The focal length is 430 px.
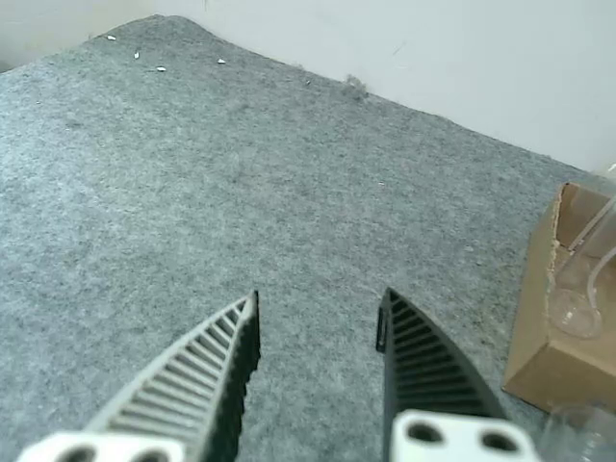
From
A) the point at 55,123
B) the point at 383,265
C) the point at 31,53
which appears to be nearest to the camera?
the point at 383,265

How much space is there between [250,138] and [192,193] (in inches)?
3.54

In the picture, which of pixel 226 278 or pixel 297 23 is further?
pixel 297 23

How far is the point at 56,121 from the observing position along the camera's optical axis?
369mm

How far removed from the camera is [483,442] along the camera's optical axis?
7.2 cm

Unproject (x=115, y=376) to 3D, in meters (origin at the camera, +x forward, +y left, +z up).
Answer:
(0.223, 0.098, -0.074)

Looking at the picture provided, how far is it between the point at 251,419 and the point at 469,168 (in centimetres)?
29.5

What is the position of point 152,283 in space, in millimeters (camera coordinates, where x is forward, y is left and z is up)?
(266, 94, -31)

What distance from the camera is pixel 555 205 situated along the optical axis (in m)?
0.296

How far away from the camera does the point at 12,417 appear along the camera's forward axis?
203mm

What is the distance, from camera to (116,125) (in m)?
0.376

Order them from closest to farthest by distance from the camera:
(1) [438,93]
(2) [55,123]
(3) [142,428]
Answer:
(3) [142,428]
(2) [55,123]
(1) [438,93]

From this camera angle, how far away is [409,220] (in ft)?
1.103

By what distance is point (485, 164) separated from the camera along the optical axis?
1.336ft

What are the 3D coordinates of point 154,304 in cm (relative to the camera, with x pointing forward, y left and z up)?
(25.6, 8.9, -4.2)

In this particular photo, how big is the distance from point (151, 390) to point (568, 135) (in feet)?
1.473

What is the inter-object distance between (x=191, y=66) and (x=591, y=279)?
1.375 ft

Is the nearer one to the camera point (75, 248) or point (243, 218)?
point (75, 248)

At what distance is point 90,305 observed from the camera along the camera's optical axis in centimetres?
25.0

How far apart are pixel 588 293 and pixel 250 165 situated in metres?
0.268

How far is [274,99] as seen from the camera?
1.448ft

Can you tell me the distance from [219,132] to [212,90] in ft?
0.243

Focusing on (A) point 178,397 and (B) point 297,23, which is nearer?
(A) point 178,397
